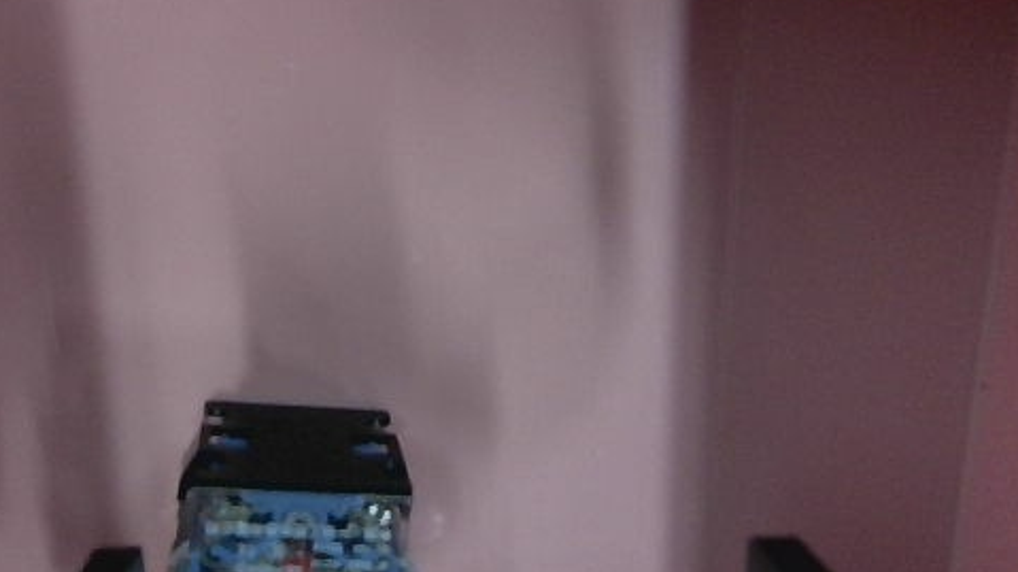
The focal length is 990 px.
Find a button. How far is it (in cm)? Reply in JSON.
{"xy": [298, 568], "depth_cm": 14.4}
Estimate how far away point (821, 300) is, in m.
0.173
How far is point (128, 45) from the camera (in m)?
0.150
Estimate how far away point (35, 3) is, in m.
0.147
